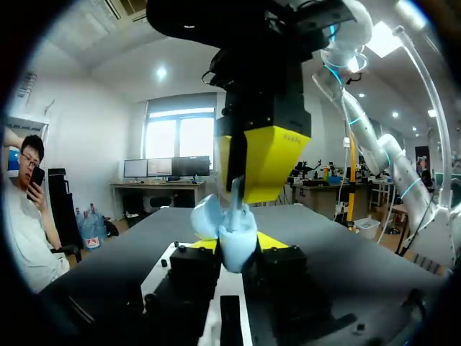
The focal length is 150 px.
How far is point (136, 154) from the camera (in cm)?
258.1
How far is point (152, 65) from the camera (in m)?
1.670
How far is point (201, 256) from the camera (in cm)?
6.7
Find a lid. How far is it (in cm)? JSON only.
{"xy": [205, 217], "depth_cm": 8.8}
